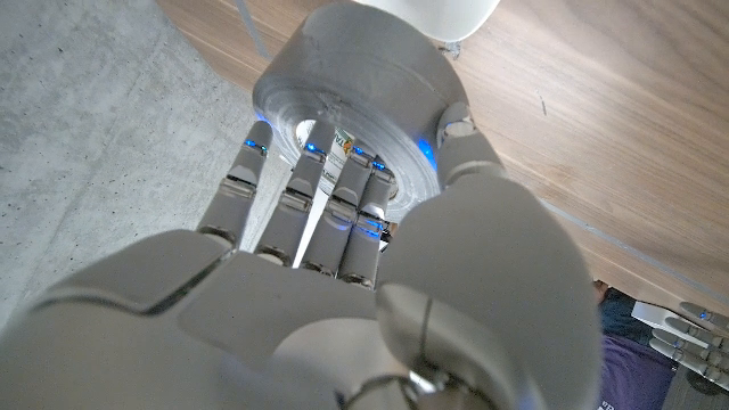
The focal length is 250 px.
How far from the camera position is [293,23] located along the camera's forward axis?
31.7 centimetres

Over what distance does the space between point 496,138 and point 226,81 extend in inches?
29.01

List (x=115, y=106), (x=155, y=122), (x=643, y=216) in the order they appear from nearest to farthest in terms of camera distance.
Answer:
1. (x=643, y=216)
2. (x=115, y=106)
3. (x=155, y=122)

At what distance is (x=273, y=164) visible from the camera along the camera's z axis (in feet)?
4.65

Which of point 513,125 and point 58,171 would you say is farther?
point 58,171

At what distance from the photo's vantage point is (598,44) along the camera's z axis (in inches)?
6.94

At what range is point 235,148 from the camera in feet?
3.12

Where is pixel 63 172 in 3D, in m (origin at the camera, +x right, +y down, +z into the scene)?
(-0.505, -0.061, 0.430)

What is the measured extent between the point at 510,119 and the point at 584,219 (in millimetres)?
266

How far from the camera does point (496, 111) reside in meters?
0.28

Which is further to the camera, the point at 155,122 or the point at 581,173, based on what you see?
the point at 155,122

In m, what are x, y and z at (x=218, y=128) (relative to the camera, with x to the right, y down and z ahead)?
(-0.445, -0.241, 0.793)

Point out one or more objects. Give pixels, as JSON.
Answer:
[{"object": "tape roll", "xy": [359, 84]}]

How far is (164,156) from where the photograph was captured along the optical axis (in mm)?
634

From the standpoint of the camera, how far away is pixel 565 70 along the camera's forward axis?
20.3 centimetres

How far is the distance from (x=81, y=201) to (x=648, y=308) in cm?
135.8

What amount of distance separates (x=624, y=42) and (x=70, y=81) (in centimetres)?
66.0

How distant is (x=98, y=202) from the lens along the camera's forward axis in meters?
0.52
